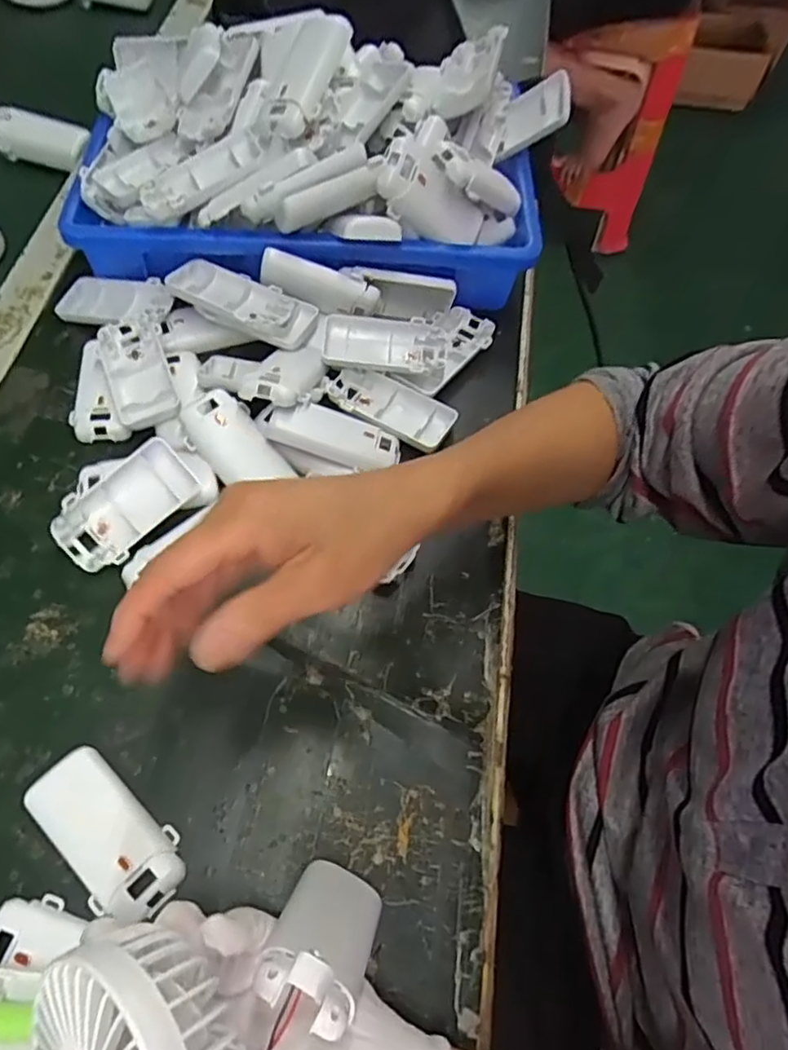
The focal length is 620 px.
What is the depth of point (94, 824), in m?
0.32
